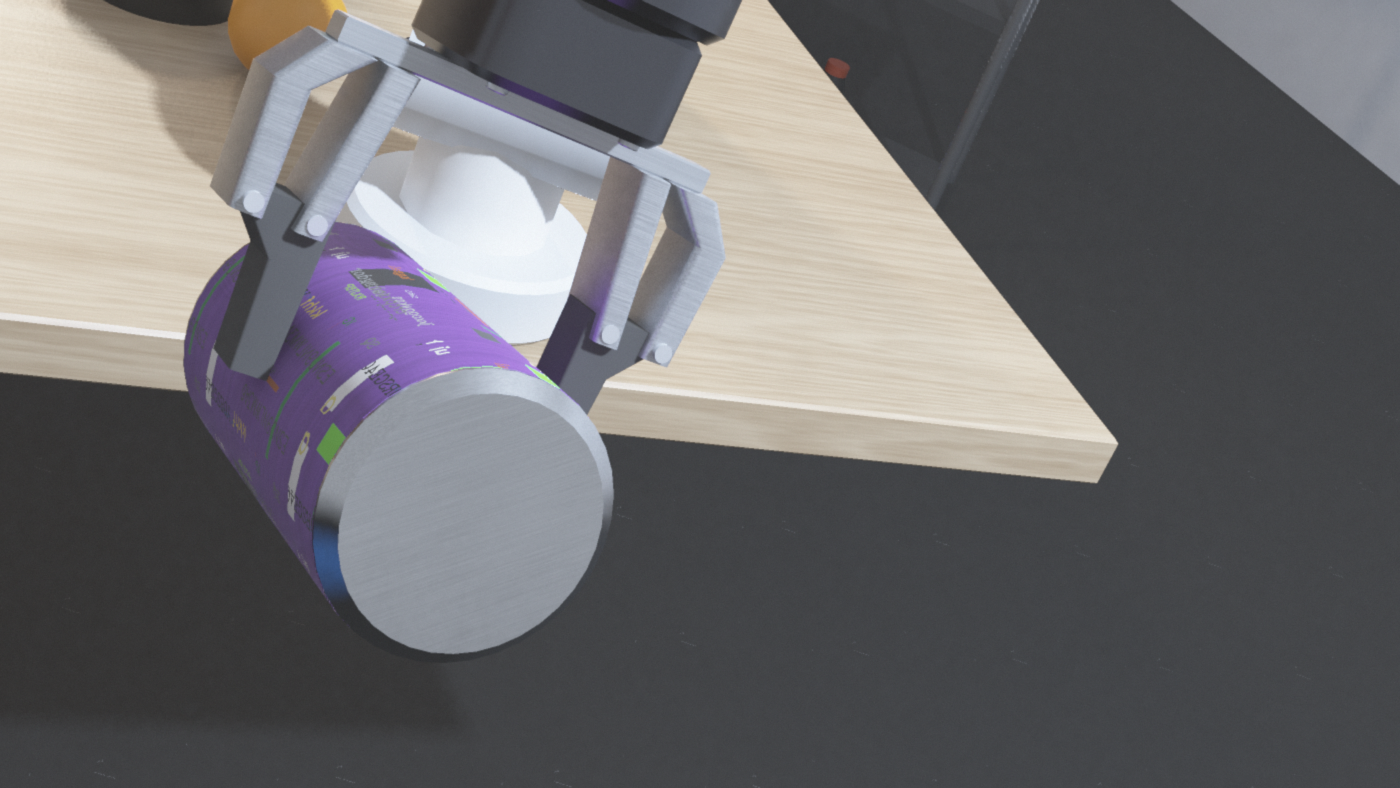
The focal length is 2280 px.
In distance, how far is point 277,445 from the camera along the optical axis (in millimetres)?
485

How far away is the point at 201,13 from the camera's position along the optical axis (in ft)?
4.029

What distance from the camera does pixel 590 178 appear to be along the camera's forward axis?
102.6 cm

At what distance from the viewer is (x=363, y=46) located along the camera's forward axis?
487 mm

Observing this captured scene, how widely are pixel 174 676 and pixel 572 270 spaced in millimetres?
783

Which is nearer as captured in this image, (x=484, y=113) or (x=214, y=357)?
(x=214, y=357)

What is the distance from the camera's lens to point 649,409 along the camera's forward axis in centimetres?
108.6

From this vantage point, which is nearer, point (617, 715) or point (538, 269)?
point (538, 269)

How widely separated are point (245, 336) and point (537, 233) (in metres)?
0.576

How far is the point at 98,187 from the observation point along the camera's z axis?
41.37 inches

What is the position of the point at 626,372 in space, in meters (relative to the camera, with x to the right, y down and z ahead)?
(-0.035, -0.010, 1.083)

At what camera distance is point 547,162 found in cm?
102.4

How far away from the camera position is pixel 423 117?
3.338 feet

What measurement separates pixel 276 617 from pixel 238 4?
75.6cm

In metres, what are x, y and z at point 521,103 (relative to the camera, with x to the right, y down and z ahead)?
(-0.040, -0.064, 0.506)

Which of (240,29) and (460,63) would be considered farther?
(240,29)

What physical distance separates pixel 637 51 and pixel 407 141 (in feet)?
2.405
